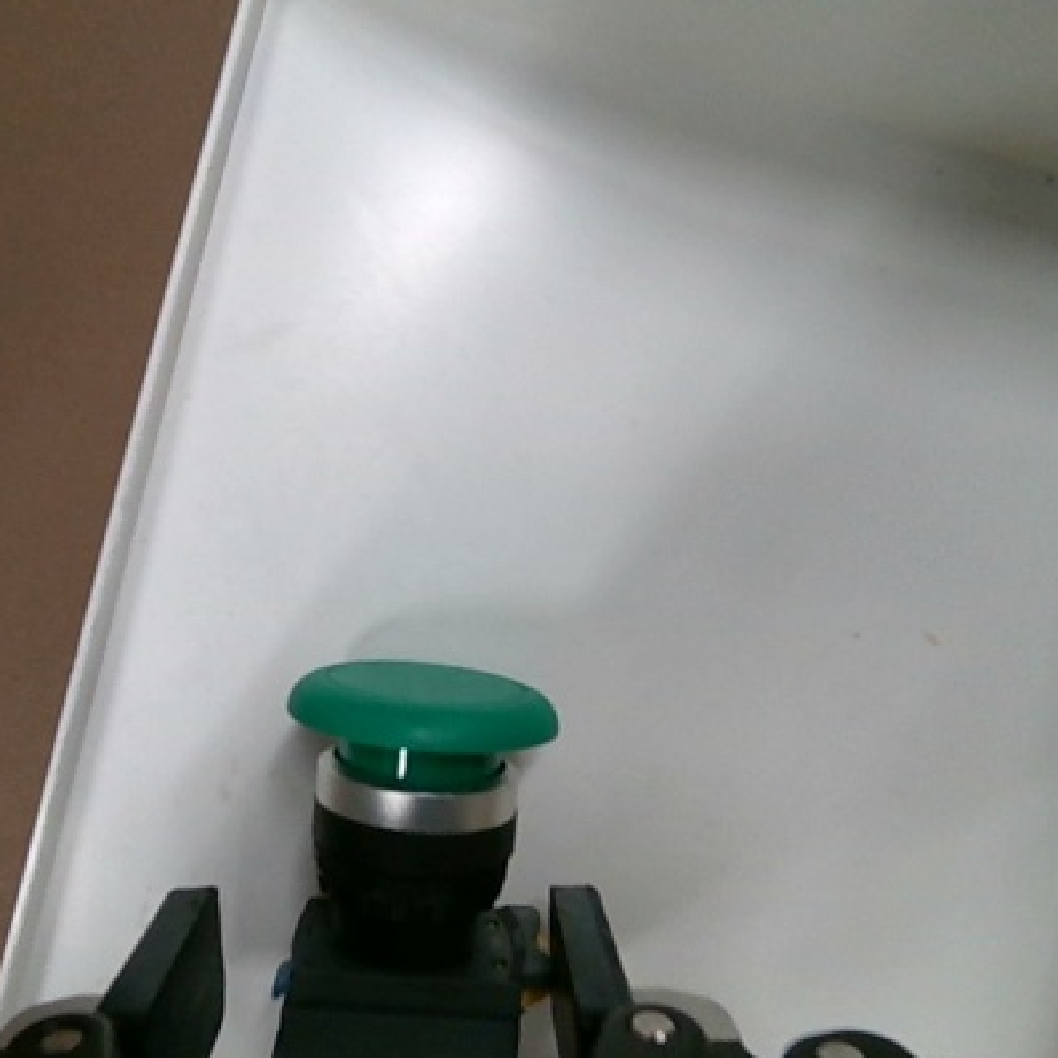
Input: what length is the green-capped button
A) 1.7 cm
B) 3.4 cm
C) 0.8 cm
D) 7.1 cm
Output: B
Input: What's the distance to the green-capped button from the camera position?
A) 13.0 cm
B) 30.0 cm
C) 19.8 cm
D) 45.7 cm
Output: A
